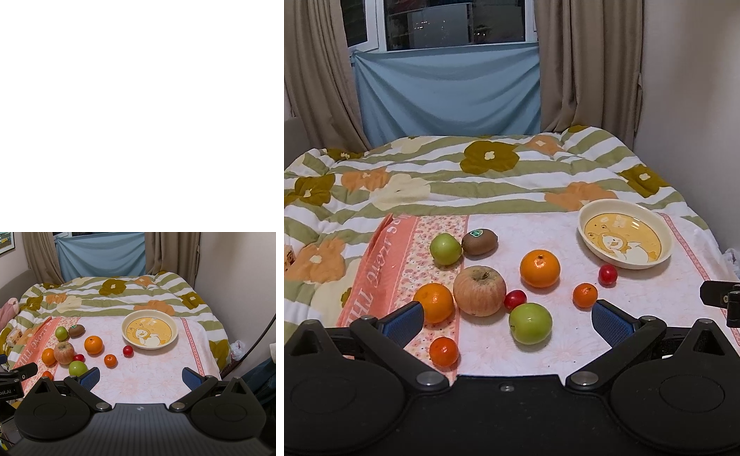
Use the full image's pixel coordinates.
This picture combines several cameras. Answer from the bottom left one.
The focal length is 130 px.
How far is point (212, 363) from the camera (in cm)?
32.1
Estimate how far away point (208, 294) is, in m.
1.16
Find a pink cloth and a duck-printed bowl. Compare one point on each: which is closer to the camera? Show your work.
Pink cloth: at (155, 370), depth ~ 35.7 cm
Duck-printed bowl: at (174, 328), depth ~ 44.3 cm
Comparison: 35.7 < 44.3
Closer: pink cloth
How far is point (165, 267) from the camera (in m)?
1.21
